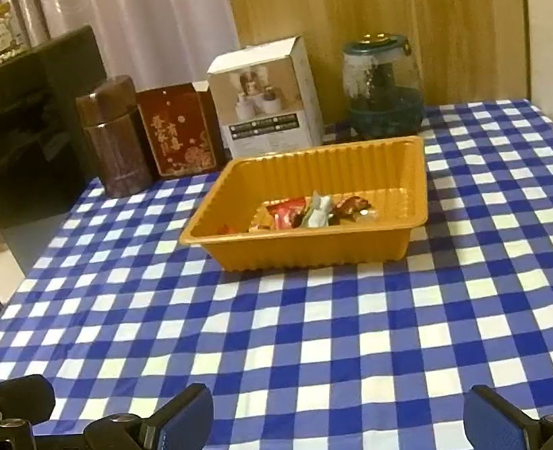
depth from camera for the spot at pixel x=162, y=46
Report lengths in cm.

172.0 centimeters

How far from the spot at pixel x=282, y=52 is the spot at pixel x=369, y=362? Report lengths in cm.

48.9 centimeters

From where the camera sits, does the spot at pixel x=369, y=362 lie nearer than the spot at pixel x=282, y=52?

Yes

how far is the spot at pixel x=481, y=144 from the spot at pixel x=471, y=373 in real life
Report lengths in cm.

45.8 centimeters

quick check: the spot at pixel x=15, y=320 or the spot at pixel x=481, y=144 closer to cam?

The spot at pixel x=15, y=320

